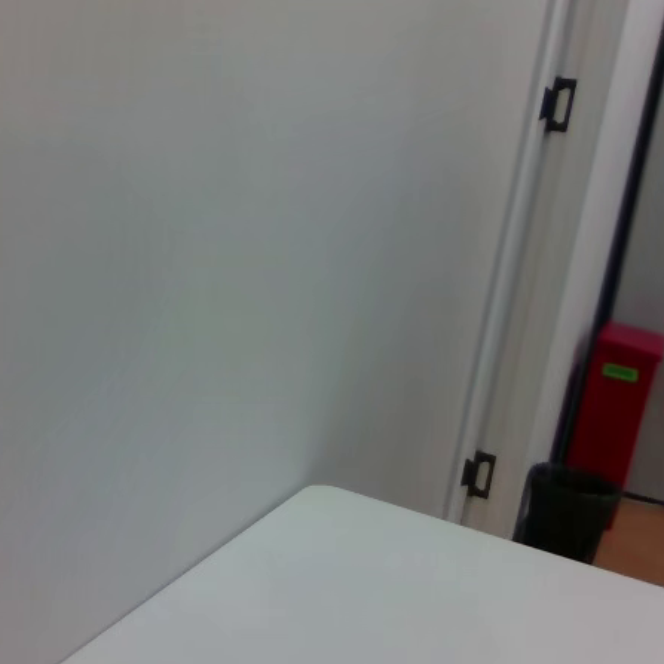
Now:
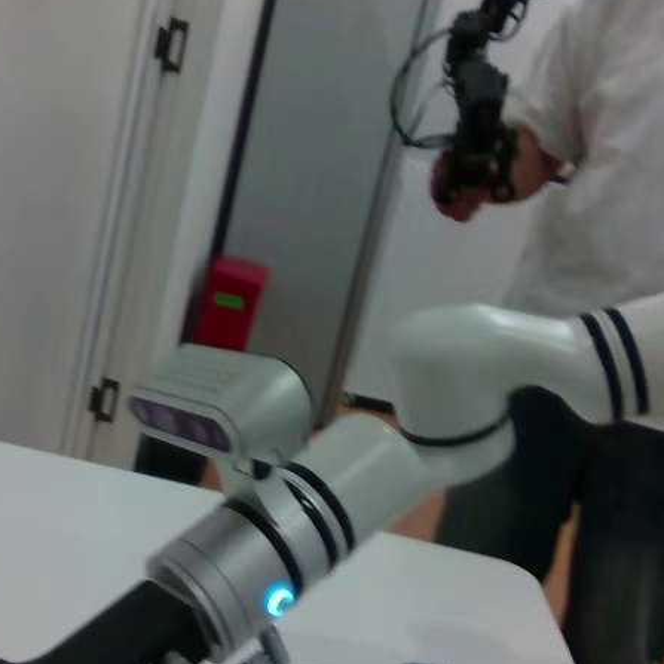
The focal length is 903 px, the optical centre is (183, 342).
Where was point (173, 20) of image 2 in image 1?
[558, 79]
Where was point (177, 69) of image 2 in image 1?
[563, 128]
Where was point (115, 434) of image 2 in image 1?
[490, 512]
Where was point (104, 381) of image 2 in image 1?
[479, 454]
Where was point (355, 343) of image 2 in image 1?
out of view
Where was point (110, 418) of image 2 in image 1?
[485, 494]
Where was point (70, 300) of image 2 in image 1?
[457, 370]
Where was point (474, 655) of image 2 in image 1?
out of view
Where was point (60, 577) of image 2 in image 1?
[485, 644]
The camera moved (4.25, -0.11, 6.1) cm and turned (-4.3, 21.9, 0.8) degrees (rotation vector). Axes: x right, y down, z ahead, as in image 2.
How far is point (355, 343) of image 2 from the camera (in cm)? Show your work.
Same point in image 1: out of view, so can't triangulate
Depth by eye: about 332.8 cm
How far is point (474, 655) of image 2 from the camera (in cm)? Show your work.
Same point in image 1: out of view, so can't triangulate
Depth by eye: about 63.3 cm
